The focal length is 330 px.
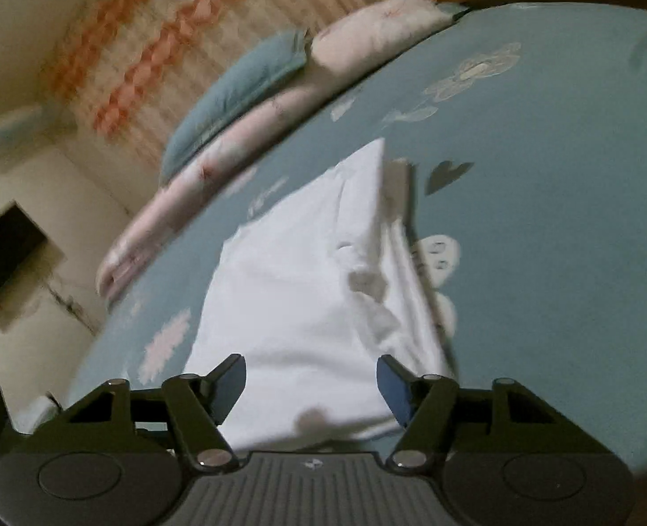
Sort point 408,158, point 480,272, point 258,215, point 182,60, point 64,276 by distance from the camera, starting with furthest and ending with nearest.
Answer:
point 182,60 > point 64,276 > point 258,215 > point 408,158 > point 480,272

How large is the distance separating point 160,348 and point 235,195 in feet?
1.741

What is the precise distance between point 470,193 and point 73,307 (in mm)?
2411

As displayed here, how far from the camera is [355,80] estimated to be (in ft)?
2.924

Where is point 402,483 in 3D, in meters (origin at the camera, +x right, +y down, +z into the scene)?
(0.014, 0.038, 0.047)

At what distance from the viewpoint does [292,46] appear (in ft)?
2.898

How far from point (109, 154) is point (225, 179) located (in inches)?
97.33

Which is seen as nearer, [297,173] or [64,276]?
[297,173]

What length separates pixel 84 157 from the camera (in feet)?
8.217

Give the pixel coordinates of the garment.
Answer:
(306, 281)

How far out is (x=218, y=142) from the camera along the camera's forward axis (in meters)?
1.033

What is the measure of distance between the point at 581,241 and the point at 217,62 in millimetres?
2811

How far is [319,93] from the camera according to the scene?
90.5 cm

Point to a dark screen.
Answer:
[6,256]

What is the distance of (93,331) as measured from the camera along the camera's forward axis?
1821 millimetres

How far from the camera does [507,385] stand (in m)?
0.079

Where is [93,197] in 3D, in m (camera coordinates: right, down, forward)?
(-2.053, -0.631, 2.403)

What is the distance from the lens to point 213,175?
1.089 meters

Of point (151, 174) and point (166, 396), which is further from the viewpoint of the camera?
point (151, 174)
